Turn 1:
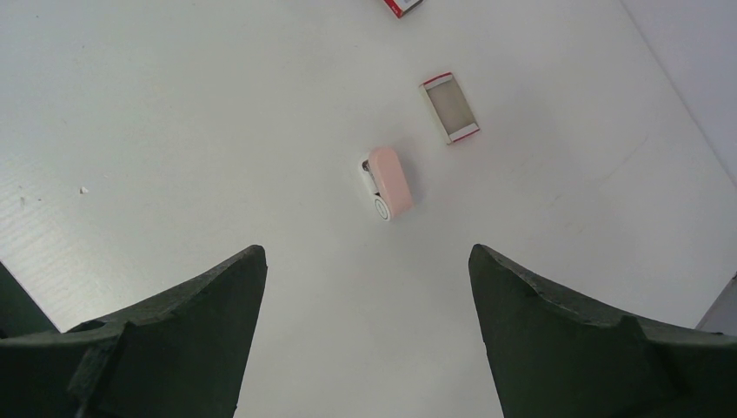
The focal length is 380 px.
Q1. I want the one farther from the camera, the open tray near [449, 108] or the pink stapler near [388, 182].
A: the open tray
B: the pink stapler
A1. A

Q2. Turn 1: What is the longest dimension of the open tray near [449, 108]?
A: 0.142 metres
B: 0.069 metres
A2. B

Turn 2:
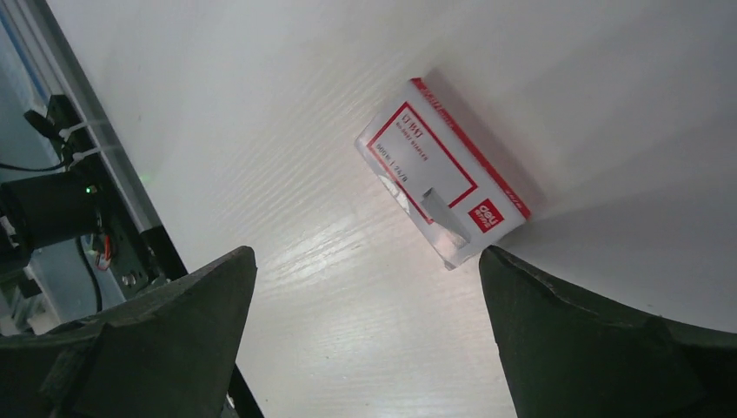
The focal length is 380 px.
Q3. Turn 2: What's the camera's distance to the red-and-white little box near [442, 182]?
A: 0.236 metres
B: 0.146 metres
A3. B

